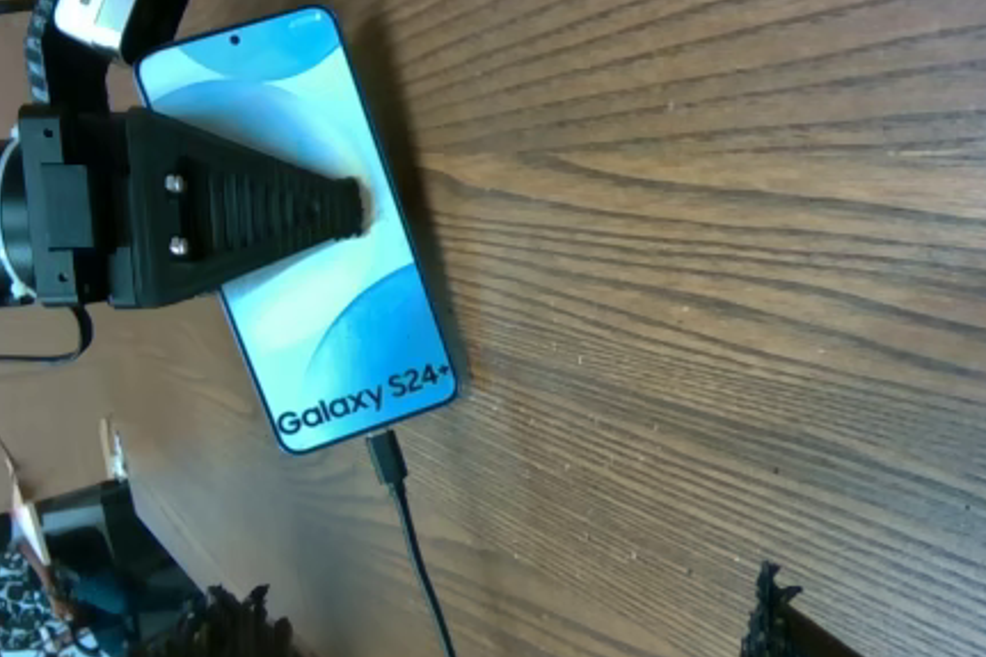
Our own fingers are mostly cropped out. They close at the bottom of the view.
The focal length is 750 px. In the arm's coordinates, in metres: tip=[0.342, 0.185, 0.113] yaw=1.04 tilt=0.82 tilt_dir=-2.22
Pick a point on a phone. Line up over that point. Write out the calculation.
Phone: pixel (330, 312)
Spot straight below the gripper: (899, 389)
Error right in the image ~ -0.201 m
Error up in the image ~ -0.017 m (as if seen from straight overhead; perspective puts the point's pixel above the landing spot)
Image right, in the arm's axes = (cos(yaw), sin(yaw)) = (cos(1.04), sin(1.04)) = (0.506, 0.862)
Image up, in the arm's axes = (-sin(yaw), cos(yaw)) = (-0.862, 0.506)
Move = error right * image right + error up * image up = -0.201 * (0.506, 0.862) + (-0.017) * (-0.862, 0.506) = (-0.087, -0.182) m
Goal = tip + move = (0.342, 0.185) + (-0.087, -0.182) = (0.255, 0.003) m
Length of the move = sqrt((-0.087)**2 + (-0.182)**2) = 0.202 m
Lined up before moving (within 0.02 m)? 0.202 >= 0.02, so no
